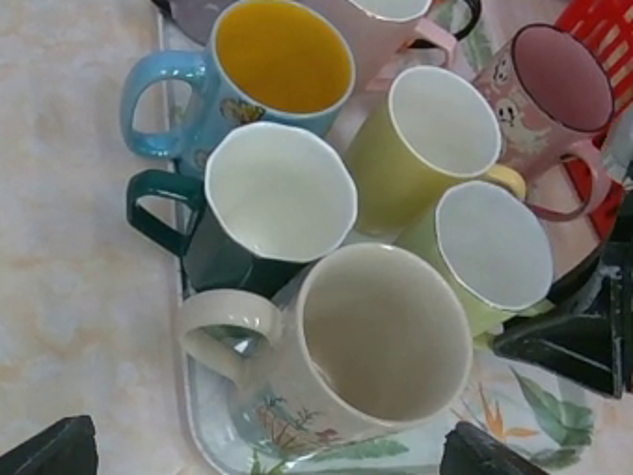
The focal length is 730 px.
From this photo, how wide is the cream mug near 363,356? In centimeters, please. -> about 8.2 centimeters
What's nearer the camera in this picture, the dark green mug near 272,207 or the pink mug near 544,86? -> the dark green mug
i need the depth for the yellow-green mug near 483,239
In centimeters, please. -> about 42.1 centimeters
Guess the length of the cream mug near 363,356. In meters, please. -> about 0.126 meters
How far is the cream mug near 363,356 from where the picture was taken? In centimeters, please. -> about 42.5 centimeters
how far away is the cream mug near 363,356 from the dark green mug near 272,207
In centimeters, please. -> about 10.2 centimeters
